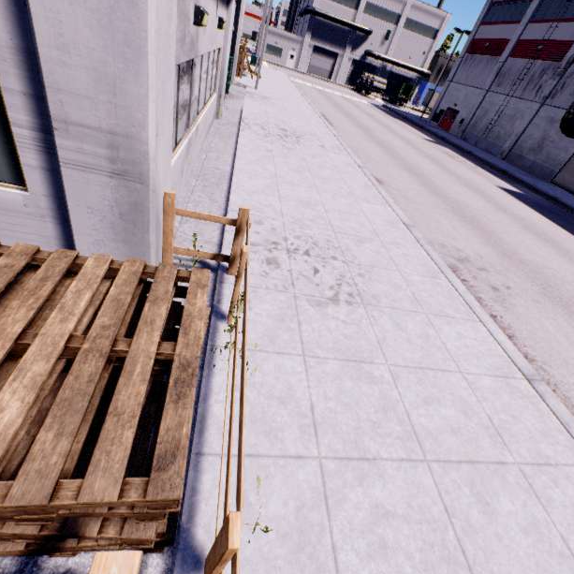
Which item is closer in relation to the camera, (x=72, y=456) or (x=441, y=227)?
(x=72, y=456)

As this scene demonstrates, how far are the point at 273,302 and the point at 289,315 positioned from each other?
1.06 ft

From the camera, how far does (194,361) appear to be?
2.16m

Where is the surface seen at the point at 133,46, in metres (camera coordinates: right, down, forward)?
(-1.35, -2.11, 2.58)

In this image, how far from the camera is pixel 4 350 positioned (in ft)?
6.08

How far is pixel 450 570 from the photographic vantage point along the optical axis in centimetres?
264

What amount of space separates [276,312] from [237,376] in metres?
1.28

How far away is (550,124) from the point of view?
84.1ft

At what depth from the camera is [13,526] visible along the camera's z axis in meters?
1.61

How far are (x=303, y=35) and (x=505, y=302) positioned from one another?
69682 millimetres

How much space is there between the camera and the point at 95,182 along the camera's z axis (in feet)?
10.8

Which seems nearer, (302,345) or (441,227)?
(302,345)

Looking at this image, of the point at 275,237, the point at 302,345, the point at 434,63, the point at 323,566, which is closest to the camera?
the point at 323,566

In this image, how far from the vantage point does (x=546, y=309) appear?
760 centimetres

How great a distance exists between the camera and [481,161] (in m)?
25.8

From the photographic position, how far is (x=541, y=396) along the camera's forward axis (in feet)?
15.2

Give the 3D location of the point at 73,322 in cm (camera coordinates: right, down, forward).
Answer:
(-154, 25, 213)

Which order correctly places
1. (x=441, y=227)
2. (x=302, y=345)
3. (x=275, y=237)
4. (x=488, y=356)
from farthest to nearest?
(x=441, y=227) → (x=275, y=237) → (x=488, y=356) → (x=302, y=345)

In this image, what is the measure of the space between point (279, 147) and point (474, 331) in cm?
940

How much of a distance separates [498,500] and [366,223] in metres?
6.23

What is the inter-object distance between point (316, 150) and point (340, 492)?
41.2ft

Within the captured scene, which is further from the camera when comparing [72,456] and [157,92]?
[157,92]

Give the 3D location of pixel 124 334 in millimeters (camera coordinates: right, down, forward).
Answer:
(-1309, 381, 2387)
